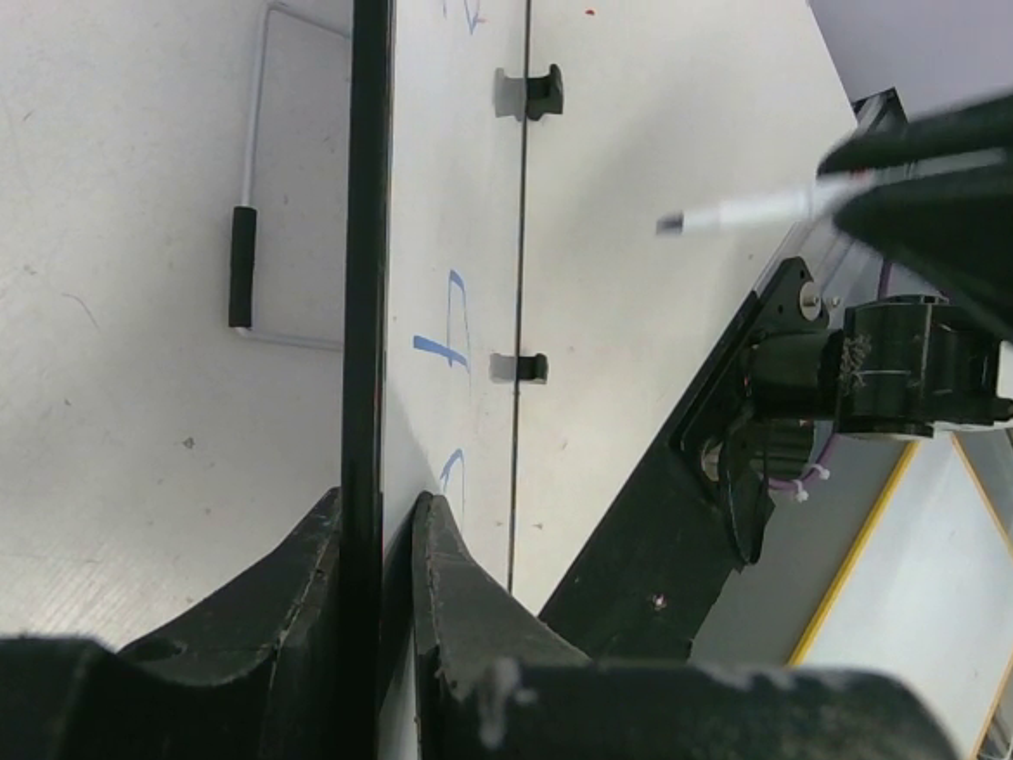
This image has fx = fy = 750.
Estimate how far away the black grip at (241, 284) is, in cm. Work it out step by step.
True size: about 5.4 cm
Endpoints: (240, 328), (244, 207)
Size in pixels = sqrt((244 - 240)^2 + (328 - 207)^2) = 121 px
Depth = focal length * true size / size in pixels = 750 * 5.4 / 121 = 33.5 cm
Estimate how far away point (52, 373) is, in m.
0.293
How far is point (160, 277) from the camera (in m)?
0.314
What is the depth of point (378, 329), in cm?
10.9
